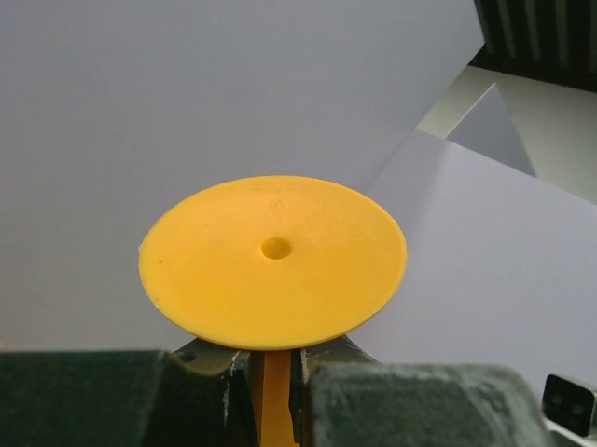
The surface at (102, 288) closer than the surface at (41, 143)?
Answer:
No.
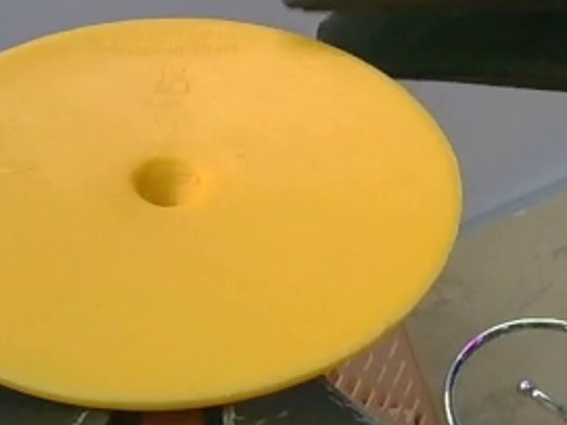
The surface at (386, 388) closer than the surface at (306, 352)?
Answer:
No.
